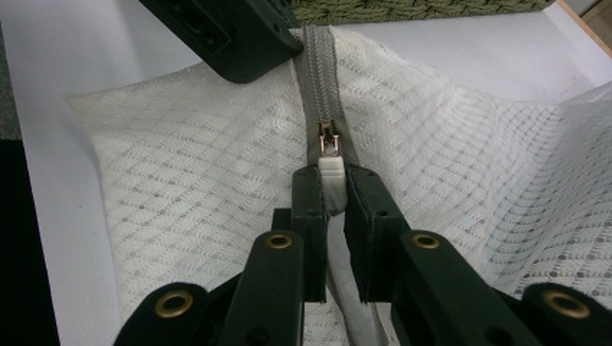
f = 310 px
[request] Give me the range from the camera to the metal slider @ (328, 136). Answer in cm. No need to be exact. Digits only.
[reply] 10
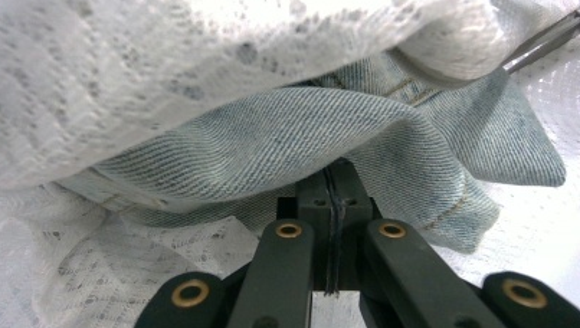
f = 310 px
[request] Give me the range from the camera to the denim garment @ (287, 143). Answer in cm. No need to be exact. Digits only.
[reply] 10
